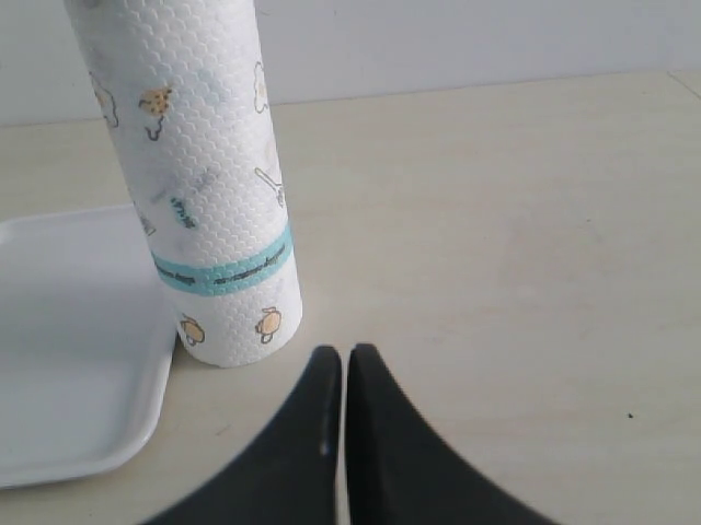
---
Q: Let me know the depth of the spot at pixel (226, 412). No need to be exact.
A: approximately 0.31 m
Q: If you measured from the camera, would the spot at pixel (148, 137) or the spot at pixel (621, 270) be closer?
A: the spot at pixel (148, 137)
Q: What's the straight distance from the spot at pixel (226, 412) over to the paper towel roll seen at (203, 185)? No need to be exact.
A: approximately 0.14 m
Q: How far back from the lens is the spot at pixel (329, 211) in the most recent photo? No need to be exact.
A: approximately 0.47 m
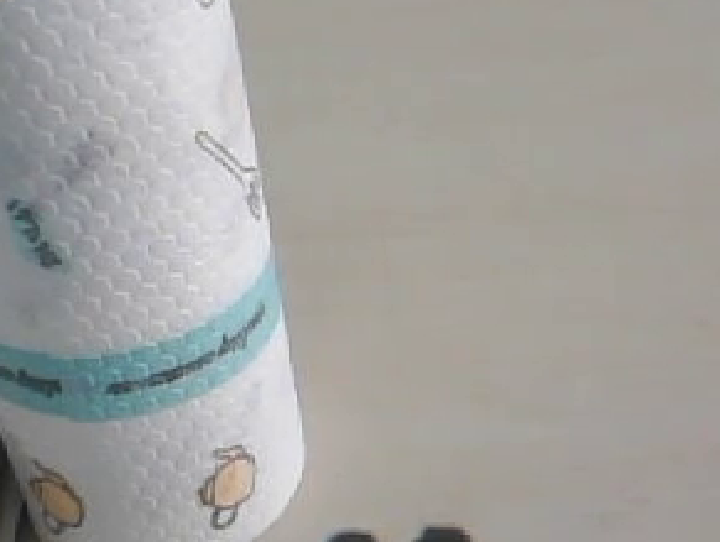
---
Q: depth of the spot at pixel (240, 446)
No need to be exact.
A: approximately 0.33 m
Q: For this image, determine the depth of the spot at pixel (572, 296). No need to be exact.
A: approximately 0.42 m
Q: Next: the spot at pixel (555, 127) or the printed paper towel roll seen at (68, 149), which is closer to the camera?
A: the printed paper towel roll seen at (68, 149)
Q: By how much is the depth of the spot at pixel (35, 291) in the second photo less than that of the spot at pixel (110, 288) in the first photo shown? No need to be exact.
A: 0.13 m
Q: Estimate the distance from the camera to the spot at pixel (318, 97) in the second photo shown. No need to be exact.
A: approximately 0.56 m
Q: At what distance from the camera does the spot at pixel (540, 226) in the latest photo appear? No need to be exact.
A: approximately 0.46 m
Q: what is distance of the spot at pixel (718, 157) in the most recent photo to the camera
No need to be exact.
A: approximately 0.48 m
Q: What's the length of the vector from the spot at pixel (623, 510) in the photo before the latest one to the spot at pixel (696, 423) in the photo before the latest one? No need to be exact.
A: approximately 0.07 m
